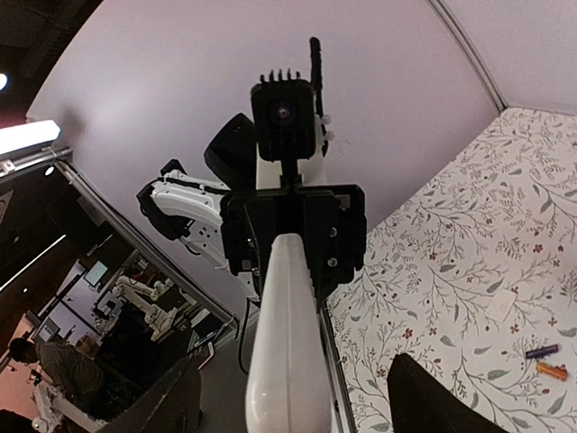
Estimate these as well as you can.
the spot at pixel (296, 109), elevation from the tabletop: 38.1cm
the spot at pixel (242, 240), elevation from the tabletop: 33.9cm
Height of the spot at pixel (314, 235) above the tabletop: 32.6cm
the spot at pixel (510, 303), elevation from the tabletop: 0.0cm
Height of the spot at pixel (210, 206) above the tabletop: 35.4cm
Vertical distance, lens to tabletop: 39.3cm
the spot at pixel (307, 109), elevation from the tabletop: 37.7cm
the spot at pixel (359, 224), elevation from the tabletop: 29.3cm
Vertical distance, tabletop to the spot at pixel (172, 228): 36.2cm
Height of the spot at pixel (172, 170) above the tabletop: 43.0cm
